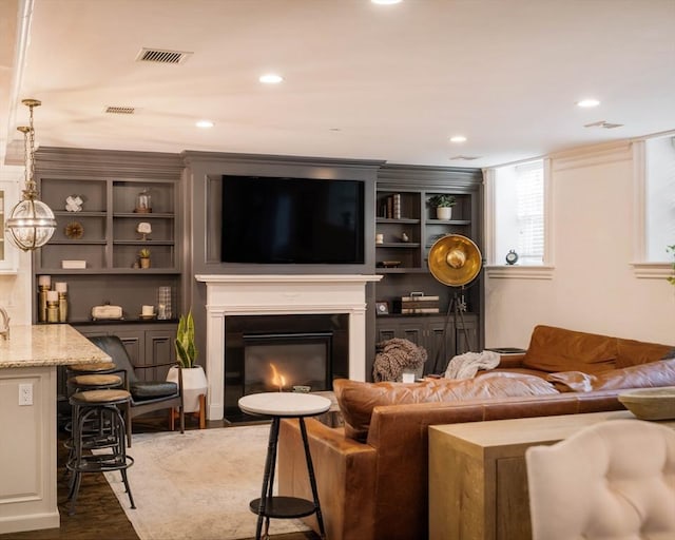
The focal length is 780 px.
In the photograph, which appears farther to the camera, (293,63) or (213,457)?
(213,457)

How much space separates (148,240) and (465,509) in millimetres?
5225

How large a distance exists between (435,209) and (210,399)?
3289mm

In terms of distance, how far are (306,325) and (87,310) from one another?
214 cm

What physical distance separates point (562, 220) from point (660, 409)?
428 cm

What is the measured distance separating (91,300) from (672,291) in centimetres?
525

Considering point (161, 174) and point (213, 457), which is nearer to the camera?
point (213, 457)

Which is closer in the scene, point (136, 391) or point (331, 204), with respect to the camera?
point (136, 391)

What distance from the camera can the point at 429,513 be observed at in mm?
3424

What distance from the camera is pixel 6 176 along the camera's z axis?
7.04 metres

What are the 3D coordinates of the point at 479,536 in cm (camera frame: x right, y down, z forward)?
(55, 104, 305)

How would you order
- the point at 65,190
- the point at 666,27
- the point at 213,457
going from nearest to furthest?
the point at 666,27 < the point at 213,457 < the point at 65,190

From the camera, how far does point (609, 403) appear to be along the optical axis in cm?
387

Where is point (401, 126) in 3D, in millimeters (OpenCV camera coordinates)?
(497, -1121, 6090)

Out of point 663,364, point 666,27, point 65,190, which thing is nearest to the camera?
point 666,27

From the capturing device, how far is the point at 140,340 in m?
7.43

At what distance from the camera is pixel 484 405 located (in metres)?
3.59

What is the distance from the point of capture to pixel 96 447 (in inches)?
204

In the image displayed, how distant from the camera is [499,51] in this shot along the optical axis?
4043 millimetres

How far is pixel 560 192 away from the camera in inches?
294

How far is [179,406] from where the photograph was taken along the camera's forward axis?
6625 millimetres

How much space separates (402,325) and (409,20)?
17.1ft

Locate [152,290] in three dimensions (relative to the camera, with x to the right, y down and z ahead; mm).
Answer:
(-1850, 206, 7816)
